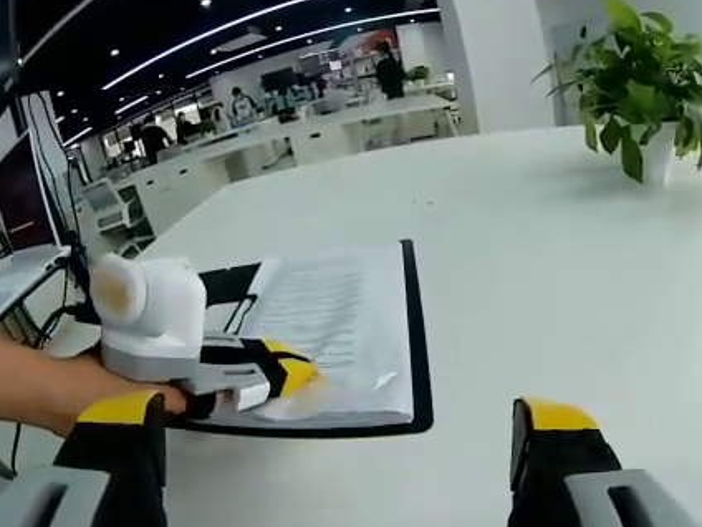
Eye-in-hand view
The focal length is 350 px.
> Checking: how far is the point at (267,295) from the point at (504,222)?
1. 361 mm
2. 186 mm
1
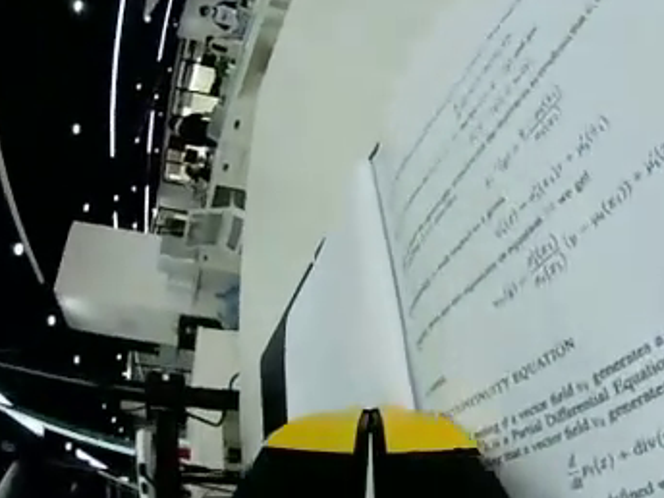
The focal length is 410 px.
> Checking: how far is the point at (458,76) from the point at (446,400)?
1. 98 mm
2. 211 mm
1
